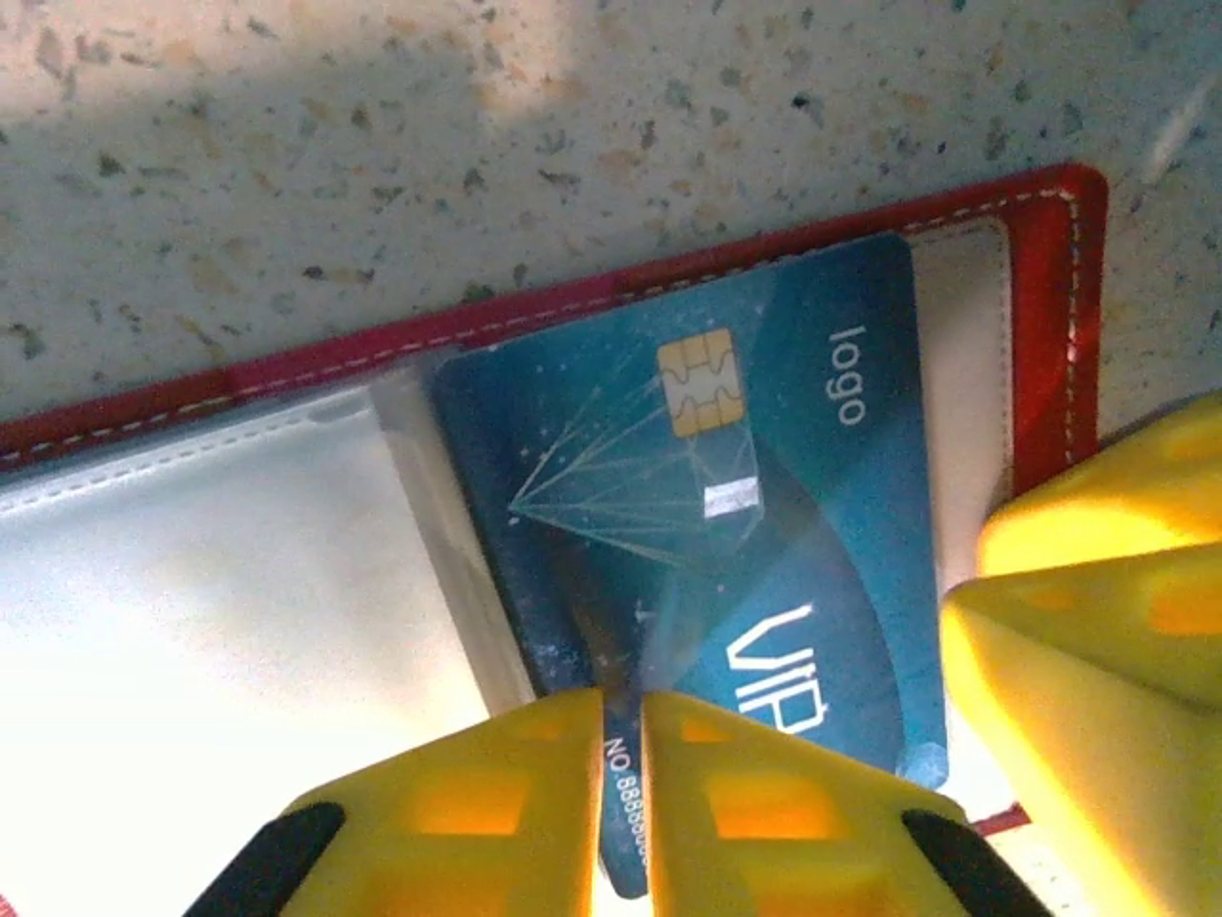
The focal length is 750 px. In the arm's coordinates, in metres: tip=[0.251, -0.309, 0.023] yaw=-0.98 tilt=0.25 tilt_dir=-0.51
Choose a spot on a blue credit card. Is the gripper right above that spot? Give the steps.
Blue credit card: pixel (694, 469)
Spot straight below the gripper: (616, 715)
Offset right in the picture ≈ 0.009 m
Offset up in the picture ≈ 0.034 m
Picture right, in the arm's axes = (cos(yaw), sin(yaw)) = (cos(-0.98), sin(-0.98)) = (0.557, -0.830)
Picture up, in the arm's axes = (-sin(yaw), cos(yaw)) = (0.830, 0.557)
Move = offset right · picture right + offset up · picture up = 0.009 · (0.557, -0.830) + 0.034 · (0.830, 0.557) = (0.033, 0.011) m
Goal = tip + move = (0.251, -0.309) + (0.033, 0.011) = (0.284, -0.298) m
Distance to move = √(0.033² + 0.011²) = 0.035 m
Lined up (within 0.02 m)? 0.035 ≥ 0.02, so no
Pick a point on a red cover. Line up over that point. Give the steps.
Red cover: pixel (1054, 209)
Spot straight below the gripper: (616, 715)
Offset right in the picture ≈ 0.053 m
Offset up in the picture ≈ 0.062 m
Picture right, in the arm's axes = (cos(yaw), sin(yaw)) = (cos(-0.98), sin(-0.98)) = (0.557, -0.830)
Picture up, in the arm's axes = (-sin(yaw), cos(yaw)) = (0.830, 0.557)
Move = offset right · picture right + offset up · picture up = 0.053 · (0.557, -0.830) + 0.062 · (0.830, 0.557) = (0.081, -0.009) m
Goal = tip + move = (0.251, -0.309) + (0.081, -0.009) = (0.332, -0.318) m
Distance to move = √(0.081² + (-0.009)²) = 0.081 m
Lined up to begin with (within 0.02 m)? 0.081 ≥ 0.02, so no
